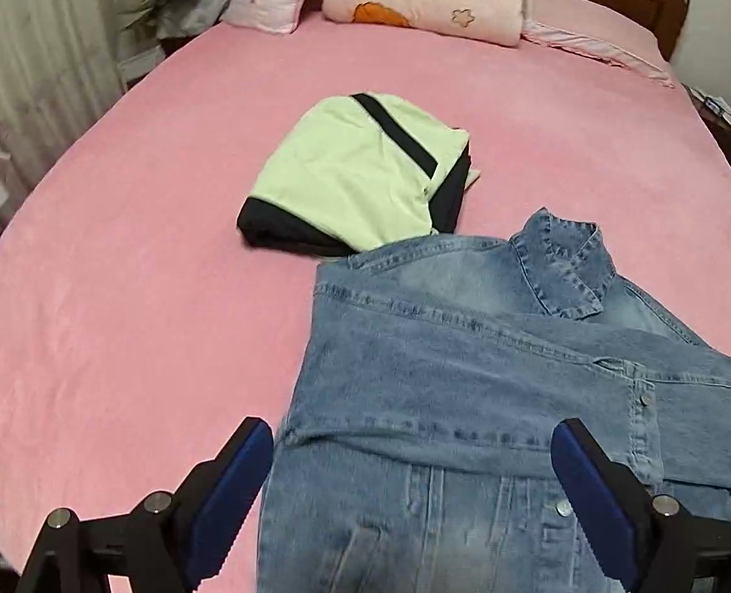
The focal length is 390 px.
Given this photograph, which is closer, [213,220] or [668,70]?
[213,220]

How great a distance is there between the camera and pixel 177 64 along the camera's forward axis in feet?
3.04

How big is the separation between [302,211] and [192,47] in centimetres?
103.4

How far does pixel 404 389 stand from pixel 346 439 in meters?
0.08

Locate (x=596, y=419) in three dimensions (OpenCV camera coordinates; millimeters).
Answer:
(253, 135, 361)

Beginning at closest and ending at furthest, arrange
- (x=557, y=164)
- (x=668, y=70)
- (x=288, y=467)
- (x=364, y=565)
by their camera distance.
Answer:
(x=364, y=565)
(x=288, y=467)
(x=557, y=164)
(x=668, y=70)

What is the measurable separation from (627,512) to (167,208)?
64.9 centimetres

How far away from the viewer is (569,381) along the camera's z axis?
1.282 feet

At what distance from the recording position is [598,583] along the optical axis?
249mm

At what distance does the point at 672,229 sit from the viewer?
1.789 feet

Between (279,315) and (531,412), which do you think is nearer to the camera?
(531,412)

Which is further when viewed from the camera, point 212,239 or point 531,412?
point 212,239

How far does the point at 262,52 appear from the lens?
918 millimetres

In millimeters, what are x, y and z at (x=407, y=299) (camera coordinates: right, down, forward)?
(48, 3, 439)

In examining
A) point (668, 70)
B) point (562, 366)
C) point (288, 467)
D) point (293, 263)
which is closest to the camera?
point (288, 467)

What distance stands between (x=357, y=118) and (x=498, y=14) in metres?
0.76

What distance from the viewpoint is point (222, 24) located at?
113.6cm

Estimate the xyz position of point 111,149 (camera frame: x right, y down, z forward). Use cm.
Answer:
(-56.4, -32.7, 68.2)

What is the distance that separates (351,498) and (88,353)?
383mm

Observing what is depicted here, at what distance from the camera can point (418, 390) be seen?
0.38 meters

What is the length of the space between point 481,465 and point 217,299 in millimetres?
353

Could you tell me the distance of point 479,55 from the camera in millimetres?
914

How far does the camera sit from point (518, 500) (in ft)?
1.02
